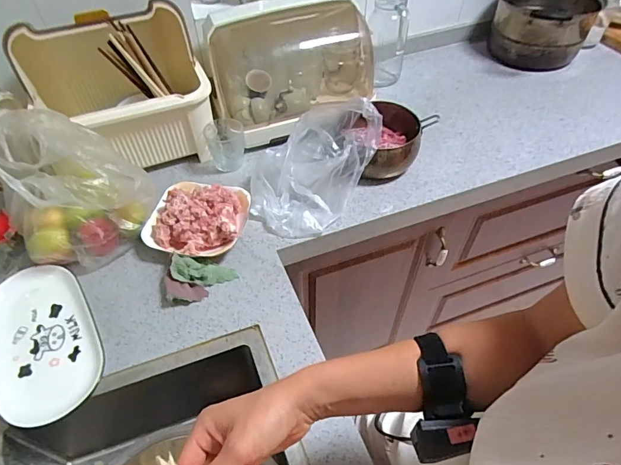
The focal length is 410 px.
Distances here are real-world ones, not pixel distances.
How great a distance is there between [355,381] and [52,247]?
0.559m

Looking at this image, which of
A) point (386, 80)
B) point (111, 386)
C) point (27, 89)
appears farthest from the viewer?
point (386, 80)

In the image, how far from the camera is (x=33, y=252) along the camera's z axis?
2.138ft

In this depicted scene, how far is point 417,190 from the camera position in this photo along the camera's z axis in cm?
82.4

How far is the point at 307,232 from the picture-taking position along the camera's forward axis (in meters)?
0.746

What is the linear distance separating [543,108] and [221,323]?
886 mm

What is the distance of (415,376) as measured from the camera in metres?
0.357

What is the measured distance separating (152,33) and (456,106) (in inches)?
26.80

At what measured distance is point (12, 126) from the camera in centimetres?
66.9

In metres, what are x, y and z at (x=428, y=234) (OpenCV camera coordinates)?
(0.261, 0.007, 0.927)

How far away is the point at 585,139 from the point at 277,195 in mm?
680

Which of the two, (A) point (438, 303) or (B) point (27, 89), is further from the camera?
(A) point (438, 303)

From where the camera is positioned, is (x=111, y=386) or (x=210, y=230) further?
(x=210, y=230)

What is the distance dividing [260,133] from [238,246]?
0.900ft

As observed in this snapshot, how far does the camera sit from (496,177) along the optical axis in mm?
845

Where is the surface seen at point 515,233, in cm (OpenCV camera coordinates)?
(52.3, 0.5, 108.7)

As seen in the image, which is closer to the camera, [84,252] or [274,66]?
[84,252]

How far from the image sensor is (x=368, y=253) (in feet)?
2.874

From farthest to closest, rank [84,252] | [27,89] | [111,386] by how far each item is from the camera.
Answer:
[27,89] > [84,252] > [111,386]

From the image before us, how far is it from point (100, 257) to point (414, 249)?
65.4 centimetres

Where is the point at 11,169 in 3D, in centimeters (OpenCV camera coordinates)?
(-45.2, -9.4, 60.5)

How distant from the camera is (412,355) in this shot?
364 millimetres

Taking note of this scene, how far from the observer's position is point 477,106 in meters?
1.012
